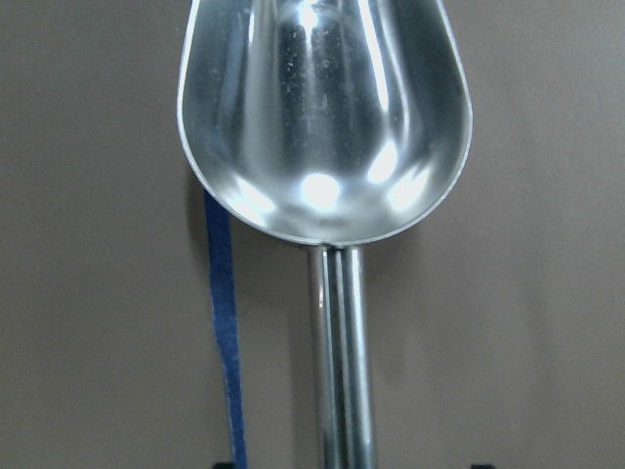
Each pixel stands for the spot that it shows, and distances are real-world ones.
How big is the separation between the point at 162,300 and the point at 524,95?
0.181 metres

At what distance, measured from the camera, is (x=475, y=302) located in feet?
0.654

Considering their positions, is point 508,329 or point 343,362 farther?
point 508,329

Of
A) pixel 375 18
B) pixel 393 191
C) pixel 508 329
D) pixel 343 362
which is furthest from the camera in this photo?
pixel 508 329

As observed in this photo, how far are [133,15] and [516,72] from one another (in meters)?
0.166

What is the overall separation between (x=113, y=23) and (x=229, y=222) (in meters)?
0.093

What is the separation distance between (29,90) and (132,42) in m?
0.045

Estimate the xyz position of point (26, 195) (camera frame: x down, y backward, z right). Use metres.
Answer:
(-0.015, -0.179, -0.114)

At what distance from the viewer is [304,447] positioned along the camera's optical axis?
190mm

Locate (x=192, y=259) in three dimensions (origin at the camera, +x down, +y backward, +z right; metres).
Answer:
(0.011, -0.186, -0.050)

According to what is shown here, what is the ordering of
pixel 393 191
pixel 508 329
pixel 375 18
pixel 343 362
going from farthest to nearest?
pixel 508 329 → pixel 375 18 → pixel 393 191 → pixel 343 362

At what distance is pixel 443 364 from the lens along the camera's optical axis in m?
0.197

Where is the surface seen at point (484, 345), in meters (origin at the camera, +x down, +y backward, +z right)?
(0.050, -0.200, 0.076)

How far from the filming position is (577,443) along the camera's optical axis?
8.03 inches

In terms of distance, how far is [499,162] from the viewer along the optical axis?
0.201 m

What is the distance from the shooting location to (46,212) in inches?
7.08

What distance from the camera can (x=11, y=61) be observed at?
17.9cm

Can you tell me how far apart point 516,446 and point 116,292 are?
18.5 cm

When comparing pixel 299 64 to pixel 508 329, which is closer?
pixel 299 64

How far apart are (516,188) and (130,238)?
167 millimetres

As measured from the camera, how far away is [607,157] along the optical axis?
207 millimetres

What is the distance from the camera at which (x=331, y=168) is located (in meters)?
0.165

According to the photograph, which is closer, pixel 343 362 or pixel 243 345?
pixel 343 362
